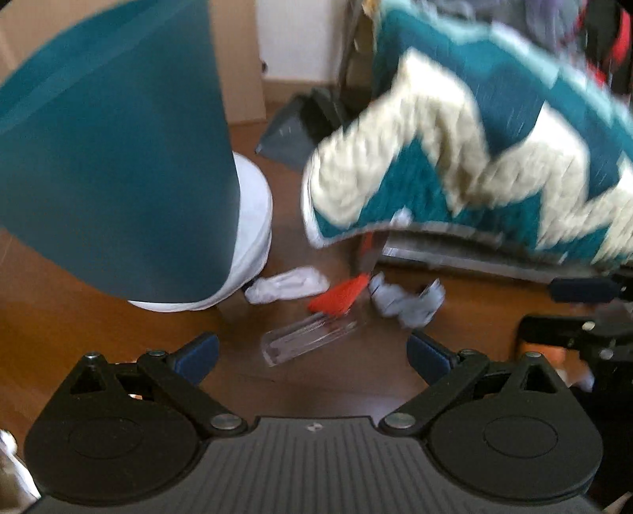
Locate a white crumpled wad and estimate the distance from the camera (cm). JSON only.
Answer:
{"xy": [287, 285], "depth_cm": 51.5}

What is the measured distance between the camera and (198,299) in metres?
0.34

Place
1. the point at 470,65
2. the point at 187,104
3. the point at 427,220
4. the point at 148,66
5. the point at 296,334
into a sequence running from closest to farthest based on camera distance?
the point at 148,66, the point at 187,104, the point at 470,65, the point at 427,220, the point at 296,334

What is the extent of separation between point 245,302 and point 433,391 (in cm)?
44.4

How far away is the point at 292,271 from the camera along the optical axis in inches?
20.76

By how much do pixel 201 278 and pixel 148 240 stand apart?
0.350ft

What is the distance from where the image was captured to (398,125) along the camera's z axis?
0.21 metres

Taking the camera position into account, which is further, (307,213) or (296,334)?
(296,334)

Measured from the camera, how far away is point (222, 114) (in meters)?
0.26

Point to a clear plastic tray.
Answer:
(309, 336)

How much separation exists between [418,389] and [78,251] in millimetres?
506

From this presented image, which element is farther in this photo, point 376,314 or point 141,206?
point 376,314

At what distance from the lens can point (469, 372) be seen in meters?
0.08

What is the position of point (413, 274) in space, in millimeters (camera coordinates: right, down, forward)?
(187, 19, 536)

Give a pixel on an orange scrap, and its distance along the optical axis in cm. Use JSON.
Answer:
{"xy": [340, 295], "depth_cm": 47.6}

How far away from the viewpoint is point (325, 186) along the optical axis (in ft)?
0.80

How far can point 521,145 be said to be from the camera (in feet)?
0.63

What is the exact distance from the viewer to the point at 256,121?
0.72m

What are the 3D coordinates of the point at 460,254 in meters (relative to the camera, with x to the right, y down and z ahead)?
(0.234, -0.015, 0.433)

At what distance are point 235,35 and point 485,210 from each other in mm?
589

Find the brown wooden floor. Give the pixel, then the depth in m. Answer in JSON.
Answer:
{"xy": [309, 380], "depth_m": 0.460}

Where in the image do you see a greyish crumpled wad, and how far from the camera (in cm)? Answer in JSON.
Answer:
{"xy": [408, 303], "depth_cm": 49.4}
